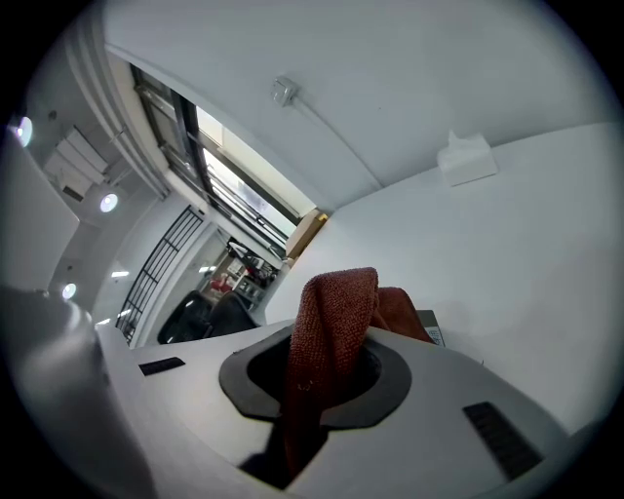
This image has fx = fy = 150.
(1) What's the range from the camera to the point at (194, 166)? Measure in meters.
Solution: 1.761 meters from the camera.
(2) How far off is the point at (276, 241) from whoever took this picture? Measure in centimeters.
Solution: It's roughly 284.1 centimeters from the lens.
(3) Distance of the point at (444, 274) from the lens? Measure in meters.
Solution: I'd estimate 0.153 meters.
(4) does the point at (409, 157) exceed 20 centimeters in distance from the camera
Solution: yes
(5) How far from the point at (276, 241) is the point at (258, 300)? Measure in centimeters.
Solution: About 177.9 centimeters apart.
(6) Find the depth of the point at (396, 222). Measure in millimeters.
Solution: Its depth is about 302 millimeters.
